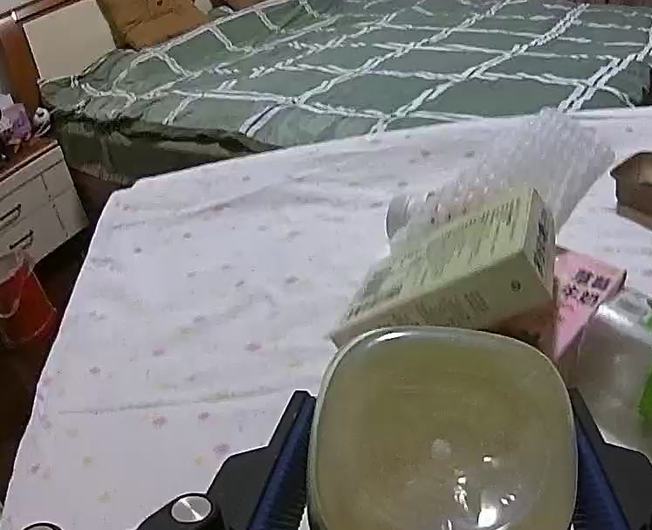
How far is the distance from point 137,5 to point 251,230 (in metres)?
2.13

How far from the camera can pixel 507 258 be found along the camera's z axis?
0.22 m

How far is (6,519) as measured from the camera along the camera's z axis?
0.25 m

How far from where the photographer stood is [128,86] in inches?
70.63

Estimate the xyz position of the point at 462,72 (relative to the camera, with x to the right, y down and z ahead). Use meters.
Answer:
(0.339, -0.504, 1.298)

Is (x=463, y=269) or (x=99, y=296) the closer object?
(x=463, y=269)

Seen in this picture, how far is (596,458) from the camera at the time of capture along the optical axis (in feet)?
0.27

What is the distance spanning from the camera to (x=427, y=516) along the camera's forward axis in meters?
0.09

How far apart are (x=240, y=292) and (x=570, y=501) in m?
0.32

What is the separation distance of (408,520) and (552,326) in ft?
0.60

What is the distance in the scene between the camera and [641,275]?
31.4 centimetres

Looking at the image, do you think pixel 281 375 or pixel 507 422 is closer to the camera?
pixel 507 422

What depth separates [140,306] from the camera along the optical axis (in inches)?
15.49

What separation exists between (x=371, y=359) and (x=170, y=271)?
1.118ft

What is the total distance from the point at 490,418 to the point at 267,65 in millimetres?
1752

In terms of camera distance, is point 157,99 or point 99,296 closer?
point 99,296

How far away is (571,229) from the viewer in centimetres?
37.2

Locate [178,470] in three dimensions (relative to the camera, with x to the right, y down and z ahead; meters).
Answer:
(-0.082, 0.107, 0.265)

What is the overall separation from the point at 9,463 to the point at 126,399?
4.275 feet

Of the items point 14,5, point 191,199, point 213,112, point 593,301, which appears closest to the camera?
point 593,301

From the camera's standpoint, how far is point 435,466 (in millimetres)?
94

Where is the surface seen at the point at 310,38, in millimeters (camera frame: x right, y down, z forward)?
(-86, -874, 1964)

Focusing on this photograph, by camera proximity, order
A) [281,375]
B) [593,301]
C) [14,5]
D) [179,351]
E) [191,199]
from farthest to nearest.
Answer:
[14,5]
[191,199]
[179,351]
[281,375]
[593,301]
